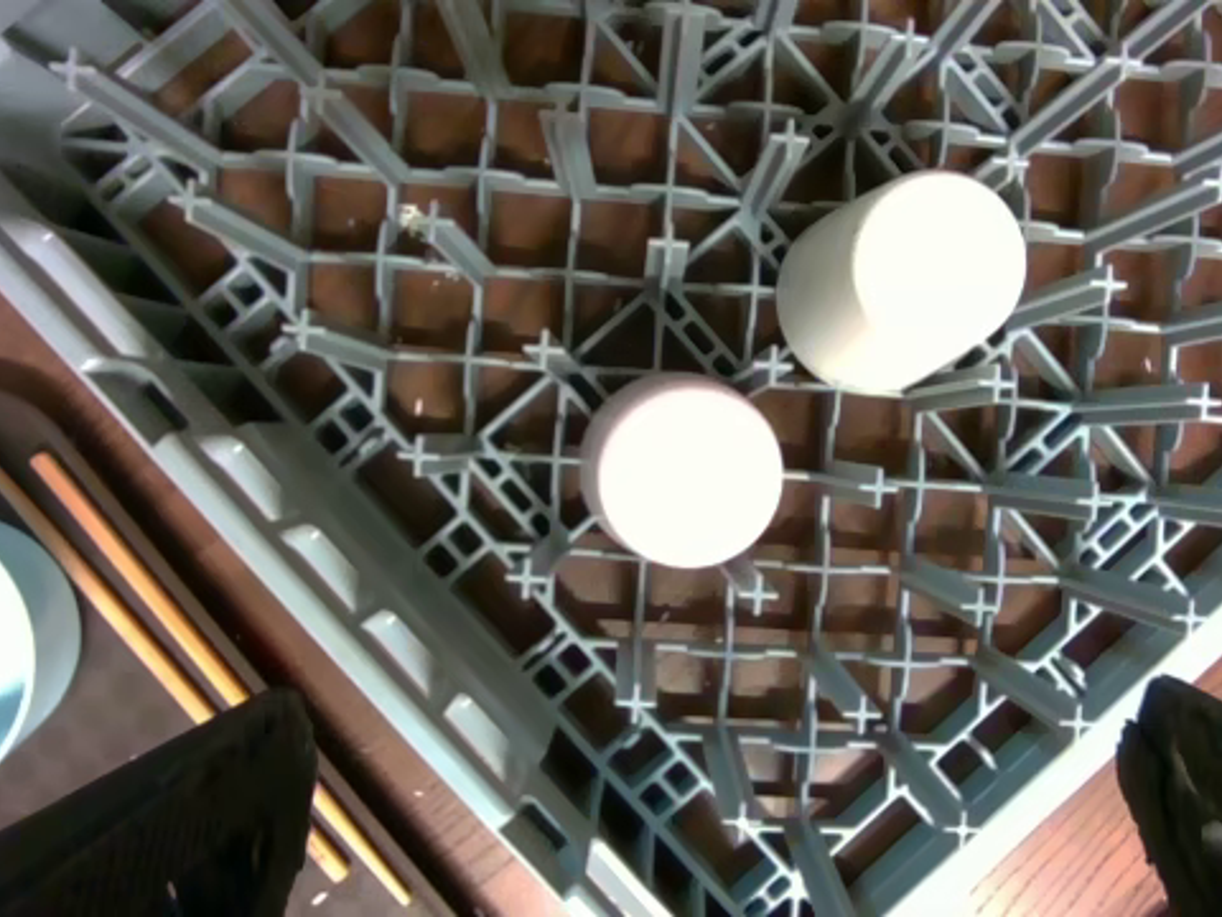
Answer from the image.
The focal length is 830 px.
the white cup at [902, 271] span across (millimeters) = 61
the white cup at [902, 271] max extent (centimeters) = 9.0
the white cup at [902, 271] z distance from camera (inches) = 10.1
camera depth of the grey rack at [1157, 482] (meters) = 0.359
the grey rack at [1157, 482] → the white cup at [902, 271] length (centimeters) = 18.3
